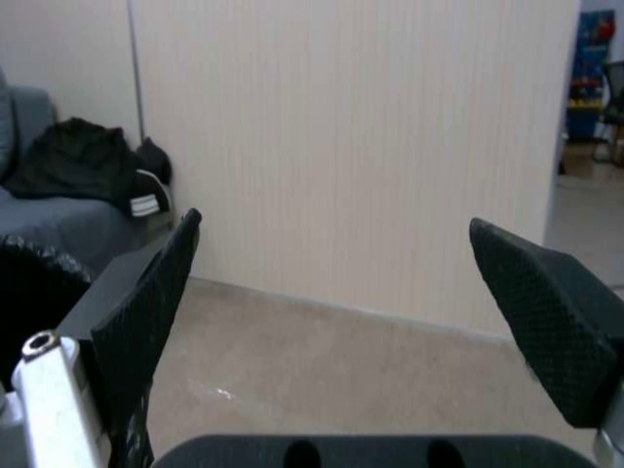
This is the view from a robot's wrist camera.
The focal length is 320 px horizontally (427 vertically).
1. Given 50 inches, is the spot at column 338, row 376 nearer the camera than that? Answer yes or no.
yes
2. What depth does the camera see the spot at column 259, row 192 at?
about 41 inches
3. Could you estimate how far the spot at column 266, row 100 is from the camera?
about 38 inches
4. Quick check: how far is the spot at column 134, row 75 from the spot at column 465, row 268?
about 46 inches
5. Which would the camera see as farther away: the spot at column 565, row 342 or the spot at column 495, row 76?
the spot at column 495, row 76
